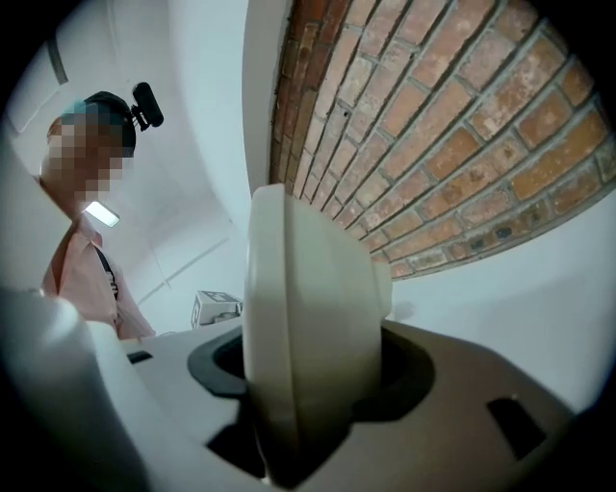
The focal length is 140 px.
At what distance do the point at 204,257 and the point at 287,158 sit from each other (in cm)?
211.9

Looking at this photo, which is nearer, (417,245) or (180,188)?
(417,245)

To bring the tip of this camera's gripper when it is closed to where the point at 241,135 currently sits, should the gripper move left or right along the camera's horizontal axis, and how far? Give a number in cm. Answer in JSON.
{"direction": "left", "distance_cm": 20.6}

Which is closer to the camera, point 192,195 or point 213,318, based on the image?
point 213,318

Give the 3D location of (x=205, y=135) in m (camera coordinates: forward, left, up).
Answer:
(0.754, 0.706, 0.749)

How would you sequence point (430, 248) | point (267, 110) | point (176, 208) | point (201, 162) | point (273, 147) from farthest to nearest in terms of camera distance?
point (176, 208) → point (201, 162) → point (273, 147) → point (267, 110) → point (430, 248)

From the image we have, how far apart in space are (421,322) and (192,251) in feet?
8.584

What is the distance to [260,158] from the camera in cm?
51.5

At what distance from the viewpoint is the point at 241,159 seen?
497mm

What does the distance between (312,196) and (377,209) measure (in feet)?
0.875

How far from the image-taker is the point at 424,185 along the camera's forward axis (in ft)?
0.753

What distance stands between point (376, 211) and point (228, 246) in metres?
2.222

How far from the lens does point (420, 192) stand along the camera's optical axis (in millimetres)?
245

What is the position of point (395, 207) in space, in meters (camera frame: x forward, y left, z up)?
(0.310, -0.211, 0.085)

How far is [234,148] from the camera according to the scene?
486 millimetres

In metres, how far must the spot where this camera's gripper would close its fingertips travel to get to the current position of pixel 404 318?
0.312

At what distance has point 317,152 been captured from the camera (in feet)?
1.298

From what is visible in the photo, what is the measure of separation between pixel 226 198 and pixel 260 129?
116.3 centimetres

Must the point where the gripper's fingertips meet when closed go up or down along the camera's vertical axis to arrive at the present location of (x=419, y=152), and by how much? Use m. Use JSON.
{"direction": "up", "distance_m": 0.221}

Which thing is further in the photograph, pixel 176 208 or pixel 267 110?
pixel 176 208

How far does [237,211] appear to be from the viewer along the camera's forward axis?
1.275 meters

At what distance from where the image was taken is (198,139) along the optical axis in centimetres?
101.9

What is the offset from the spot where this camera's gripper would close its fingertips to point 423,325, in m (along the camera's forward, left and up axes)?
(0.113, -0.238, -0.112)

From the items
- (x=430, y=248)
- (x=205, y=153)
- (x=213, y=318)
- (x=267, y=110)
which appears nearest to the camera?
(x=213, y=318)

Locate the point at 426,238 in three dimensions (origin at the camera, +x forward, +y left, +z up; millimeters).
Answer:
(282, -281, 9)

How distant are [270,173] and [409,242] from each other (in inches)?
26.06

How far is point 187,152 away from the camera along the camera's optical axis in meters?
1.431
